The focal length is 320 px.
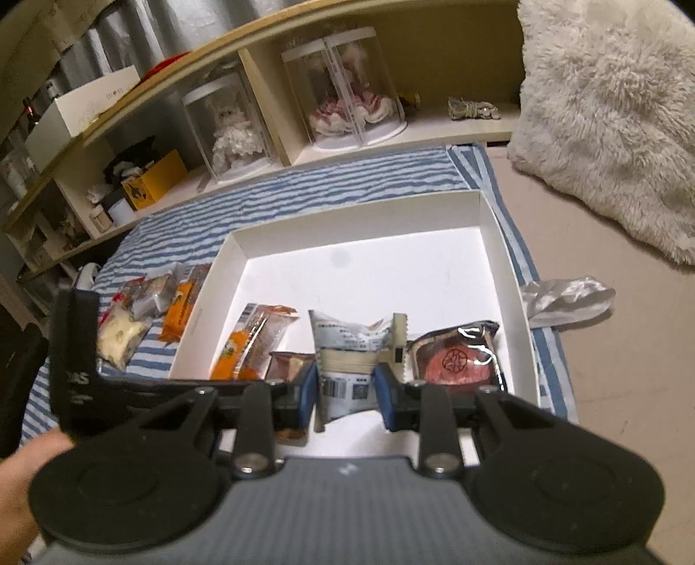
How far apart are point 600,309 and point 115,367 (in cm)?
59.9

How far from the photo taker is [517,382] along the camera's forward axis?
22.2 cm

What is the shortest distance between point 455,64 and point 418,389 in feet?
2.570

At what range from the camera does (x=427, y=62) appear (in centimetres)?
59.4

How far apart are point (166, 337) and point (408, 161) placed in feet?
1.471

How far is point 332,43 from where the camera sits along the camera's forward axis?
16.38 inches

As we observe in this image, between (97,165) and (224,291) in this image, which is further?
(97,165)

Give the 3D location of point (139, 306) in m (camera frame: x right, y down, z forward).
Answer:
(-0.307, 0.017, 0.403)

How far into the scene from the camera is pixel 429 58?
585 millimetres

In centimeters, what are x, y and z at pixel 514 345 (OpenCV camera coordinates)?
(13.7, 4.2, 23.9)

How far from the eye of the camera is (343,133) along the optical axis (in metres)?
0.555

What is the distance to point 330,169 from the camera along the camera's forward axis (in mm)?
544

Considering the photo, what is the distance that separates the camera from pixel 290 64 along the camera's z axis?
49.0 centimetres

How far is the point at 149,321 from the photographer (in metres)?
0.402

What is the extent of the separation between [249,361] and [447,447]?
266 mm

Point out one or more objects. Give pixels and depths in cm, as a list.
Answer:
- shallow white cardboard box (500, 244): 27.9 cm
- grey-and-white foil snack packet (348, 357): 13.5 cm

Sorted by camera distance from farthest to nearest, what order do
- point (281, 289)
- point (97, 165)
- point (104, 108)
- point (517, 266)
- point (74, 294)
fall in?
point (97, 165), point (104, 108), point (281, 289), point (517, 266), point (74, 294)

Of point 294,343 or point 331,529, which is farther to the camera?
point 294,343
